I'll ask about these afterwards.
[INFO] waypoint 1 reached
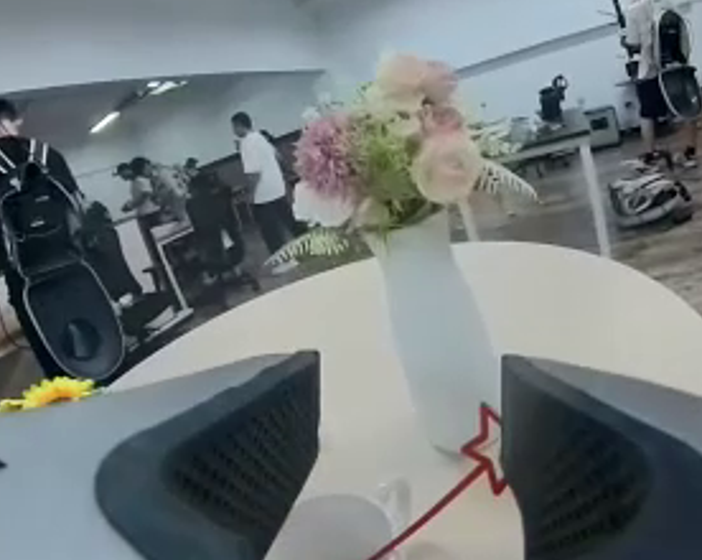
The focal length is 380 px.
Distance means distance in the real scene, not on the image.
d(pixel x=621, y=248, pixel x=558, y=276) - 1.68 metres.
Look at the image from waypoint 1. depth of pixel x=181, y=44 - 2.96 metres.
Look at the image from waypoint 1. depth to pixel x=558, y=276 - 0.60 metres.
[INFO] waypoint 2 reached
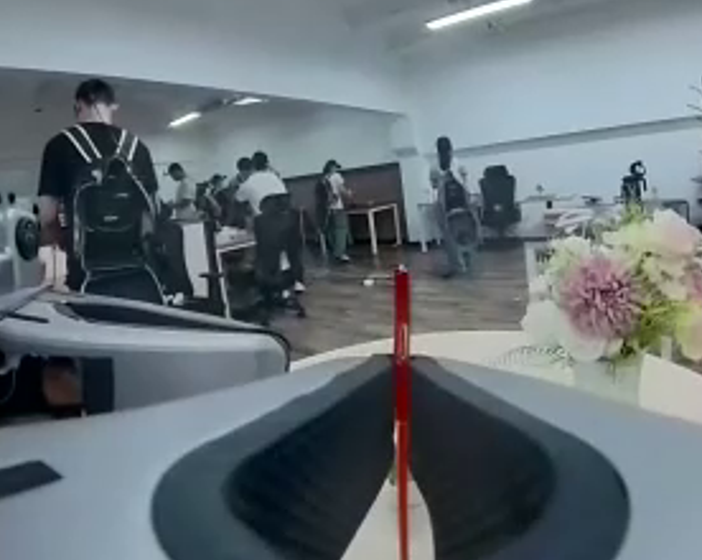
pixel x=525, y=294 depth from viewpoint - 3.08 metres.
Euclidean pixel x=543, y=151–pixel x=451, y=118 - 1.29 metres.
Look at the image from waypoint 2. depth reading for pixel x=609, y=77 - 3.34 metres.
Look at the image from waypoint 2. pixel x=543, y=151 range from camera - 4.12 metres.
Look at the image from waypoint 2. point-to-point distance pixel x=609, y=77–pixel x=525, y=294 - 2.82 metres.
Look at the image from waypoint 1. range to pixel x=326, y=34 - 4.46 metres.
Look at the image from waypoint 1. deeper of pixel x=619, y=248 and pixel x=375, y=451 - Pixel x=619, y=248.
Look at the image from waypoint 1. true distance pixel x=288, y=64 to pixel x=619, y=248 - 3.88 metres.
